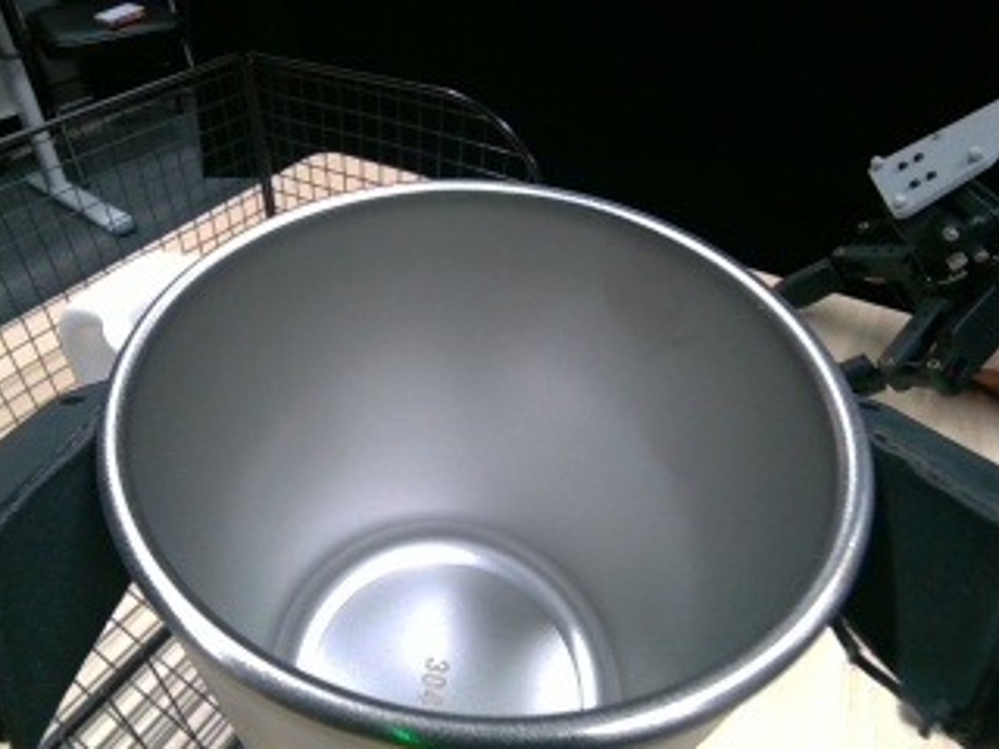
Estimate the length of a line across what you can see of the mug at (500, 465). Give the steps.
True span ≈ 8.4 cm
Endpoints: (101, 465), (869, 465)
Span in the image = 869 - 101 = 768 px
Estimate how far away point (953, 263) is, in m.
0.345
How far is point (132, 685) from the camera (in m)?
0.276
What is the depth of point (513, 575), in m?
0.142
